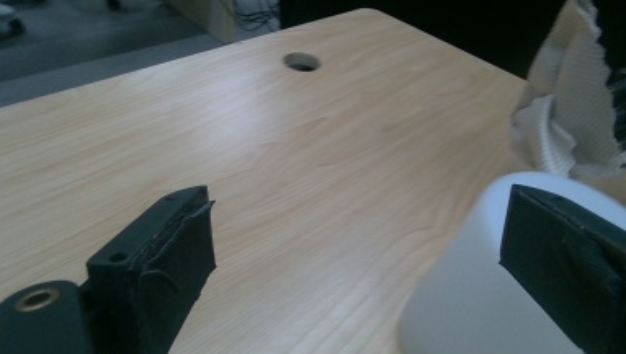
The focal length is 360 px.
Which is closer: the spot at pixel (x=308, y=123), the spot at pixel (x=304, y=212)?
the spot at pixel (x=304, y=212)
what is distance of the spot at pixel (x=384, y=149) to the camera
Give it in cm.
~35.9 cm
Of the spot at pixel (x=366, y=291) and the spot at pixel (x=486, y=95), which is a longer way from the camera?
the spot at pixel (x=486, y=95)
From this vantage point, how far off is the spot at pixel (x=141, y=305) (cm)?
~6.3 cm
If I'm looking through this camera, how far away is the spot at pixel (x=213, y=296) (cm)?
~23.1 cm
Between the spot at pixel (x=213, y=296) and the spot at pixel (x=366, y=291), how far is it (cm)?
~10.4 cm
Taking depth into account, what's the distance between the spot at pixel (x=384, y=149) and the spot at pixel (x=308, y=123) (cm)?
~8.4 cm
